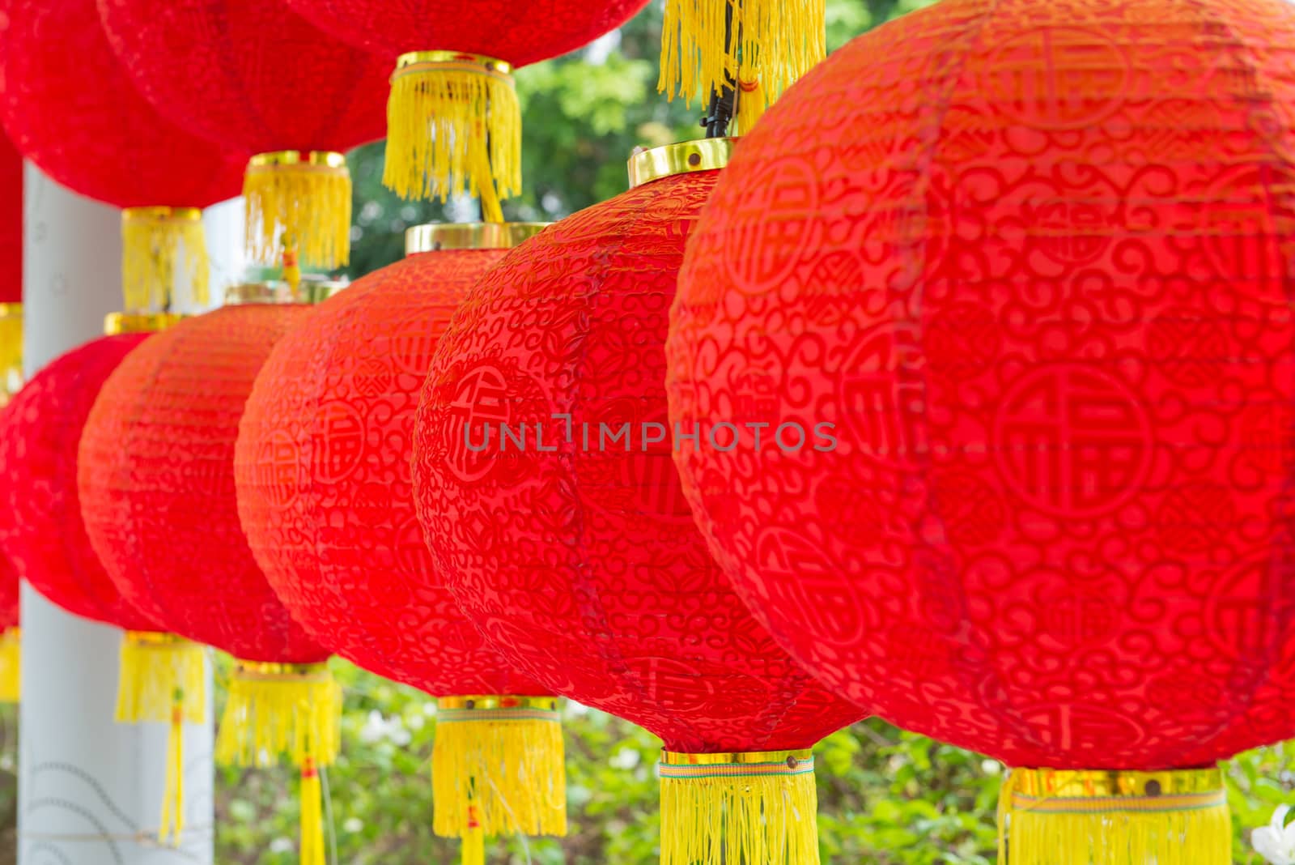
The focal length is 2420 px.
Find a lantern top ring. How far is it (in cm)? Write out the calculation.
Pixel: (469, 236)
Edges: (405, 240), (550, 224)
Span in pixels = √((550 − 405)² + (240 − 224)²) = 146 px
Real span ≈ 8.8 cm
Distance = focal length × real span ÷ span in pixels = 2420 × 8.8 ÷ 146 = 145.9 cm
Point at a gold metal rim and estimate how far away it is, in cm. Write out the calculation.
Pixel: (1114, 782)
Edges: (1010, 782), (1220, 782)
Span in pixels = 1220 − 1010 = 210 px
Real span ≈ 9.0 cm
Distance = focal length × real span ÷ span in pixels = 2420 × 9.0 ÷ 210 = 103.7 cm
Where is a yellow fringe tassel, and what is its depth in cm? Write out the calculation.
Pixel: (163, 698)
Edges: (155, 633), (176, 841)
Span in pixels = √((176 − 155)² + (841 − 633)²) = 209 px
Real span ≈ 16.8 cm
Distance = focal length × real span ÷ span in pixels = 2420 × 16.8 ÷ 209 = 194.5 cm
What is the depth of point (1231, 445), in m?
0.95
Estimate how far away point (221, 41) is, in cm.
161.7
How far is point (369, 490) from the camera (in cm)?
132.4
